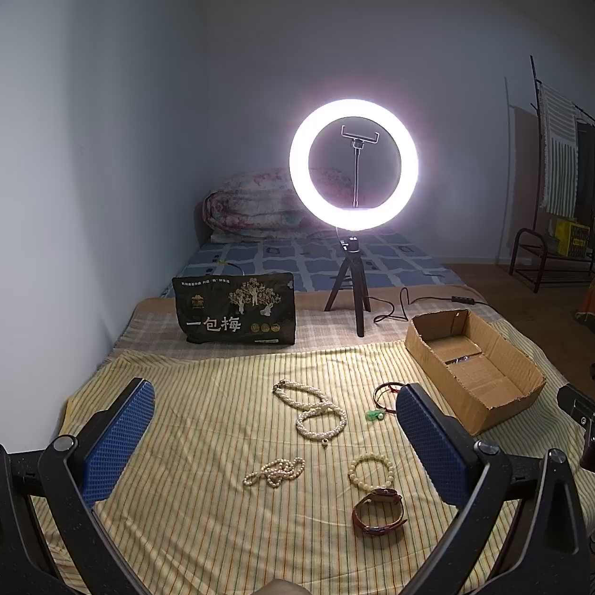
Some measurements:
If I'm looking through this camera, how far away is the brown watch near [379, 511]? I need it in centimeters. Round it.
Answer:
26 centimeters
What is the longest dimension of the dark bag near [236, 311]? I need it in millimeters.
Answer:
239 millimeters
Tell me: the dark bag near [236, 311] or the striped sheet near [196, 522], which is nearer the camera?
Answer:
The striped sheet
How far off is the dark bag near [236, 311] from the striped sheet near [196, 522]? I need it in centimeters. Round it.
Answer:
39 centimeters
